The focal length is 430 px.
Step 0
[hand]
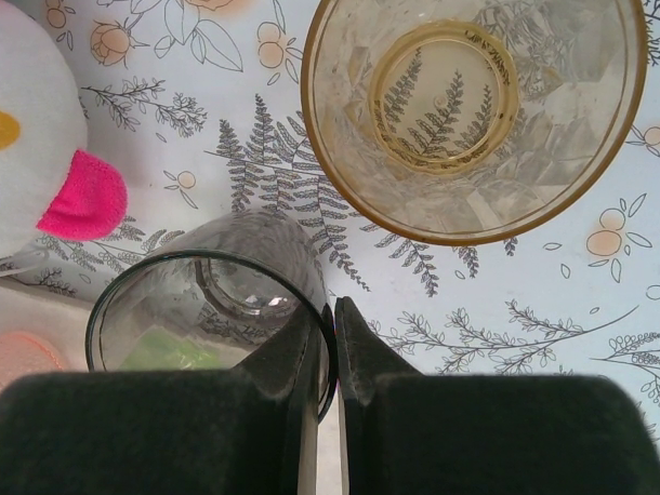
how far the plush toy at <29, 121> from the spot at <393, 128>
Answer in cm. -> 13.1 cm
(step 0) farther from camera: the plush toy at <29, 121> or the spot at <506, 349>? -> the spot at <506, 349>
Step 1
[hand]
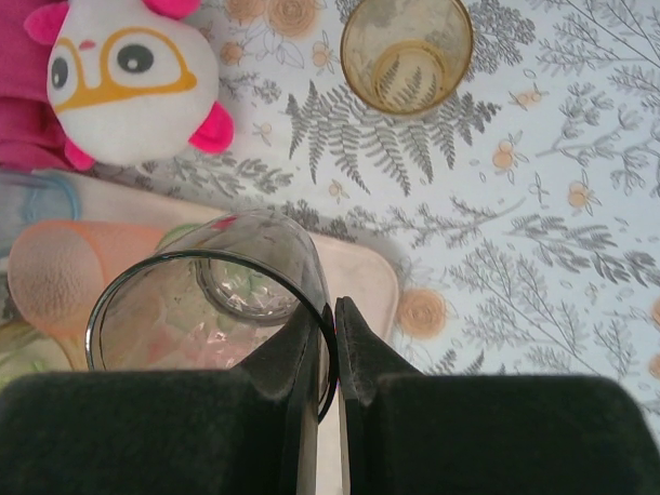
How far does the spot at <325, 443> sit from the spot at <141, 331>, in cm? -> 26.0 cm
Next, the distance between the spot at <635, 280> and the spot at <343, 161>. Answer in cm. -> 22.6 cm
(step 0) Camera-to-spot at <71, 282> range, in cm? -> 22.3 cm
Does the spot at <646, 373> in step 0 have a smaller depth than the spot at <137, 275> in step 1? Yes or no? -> no
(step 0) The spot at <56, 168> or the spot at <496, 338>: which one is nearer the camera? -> the spot at <56, 168>
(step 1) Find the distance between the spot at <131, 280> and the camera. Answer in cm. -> 12.7 cm
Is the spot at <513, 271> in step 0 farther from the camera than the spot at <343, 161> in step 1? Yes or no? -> no
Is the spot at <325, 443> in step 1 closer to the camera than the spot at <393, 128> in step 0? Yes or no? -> no
